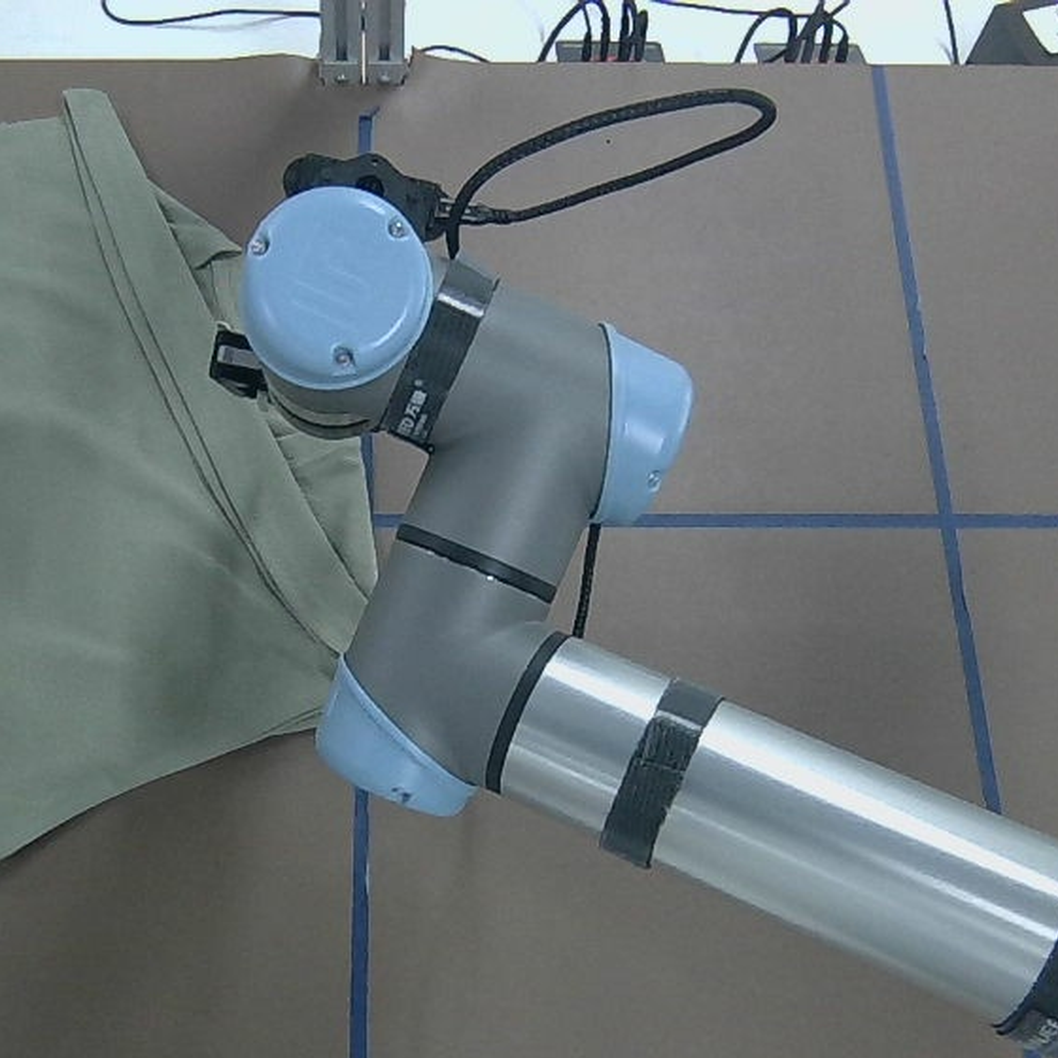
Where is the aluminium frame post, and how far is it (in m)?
(361, 40), 0.990 m
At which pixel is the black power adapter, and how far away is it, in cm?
(1015, 31), 111.5 cm
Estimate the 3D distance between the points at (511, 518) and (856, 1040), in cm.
43.2
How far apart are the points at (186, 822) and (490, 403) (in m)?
0.386
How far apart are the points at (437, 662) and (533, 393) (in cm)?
11.7
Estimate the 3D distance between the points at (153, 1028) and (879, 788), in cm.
45.7
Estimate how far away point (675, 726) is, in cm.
52.4
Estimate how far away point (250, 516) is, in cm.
88.9
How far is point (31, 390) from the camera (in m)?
0.912
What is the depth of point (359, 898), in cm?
81.0
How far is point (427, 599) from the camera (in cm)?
55.2
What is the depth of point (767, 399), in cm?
93.5
